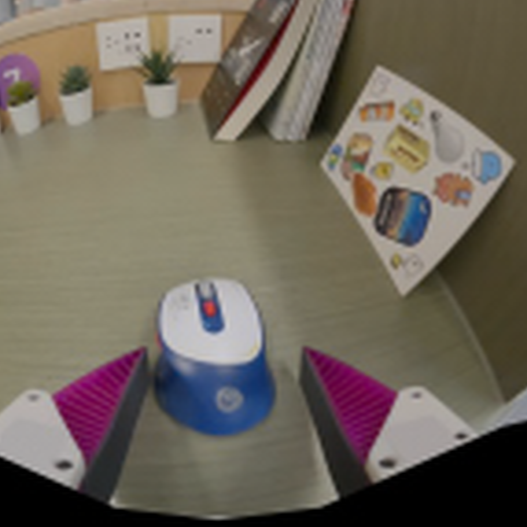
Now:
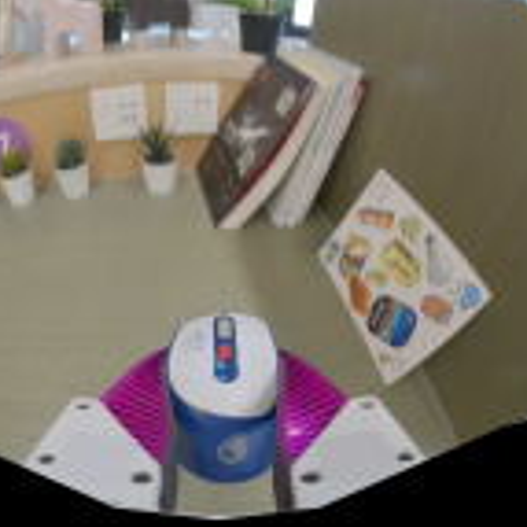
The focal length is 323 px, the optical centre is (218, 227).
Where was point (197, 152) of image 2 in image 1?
[201, 83]
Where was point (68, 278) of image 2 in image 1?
[54, 181]
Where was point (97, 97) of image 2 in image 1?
[103, 29]
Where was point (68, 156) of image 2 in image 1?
[71, 82]
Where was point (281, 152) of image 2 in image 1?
[274, 56]
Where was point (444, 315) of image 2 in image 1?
[462, 194]
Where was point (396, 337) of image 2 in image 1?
[408, 233]
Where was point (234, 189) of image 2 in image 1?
[229, 98]
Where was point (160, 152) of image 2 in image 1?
[160, 75]
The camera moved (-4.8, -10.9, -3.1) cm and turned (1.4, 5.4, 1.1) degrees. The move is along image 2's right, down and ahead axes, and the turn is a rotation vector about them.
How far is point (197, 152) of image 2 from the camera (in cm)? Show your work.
Match in image 1: (201, 83)
Lens distortion: too large to triangulate
Depth: about 56.4 cm
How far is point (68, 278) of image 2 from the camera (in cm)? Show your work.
Match in image 1: (54, 181)
Lens distortion: too large to triangulate
Depth: about 37.4 cm
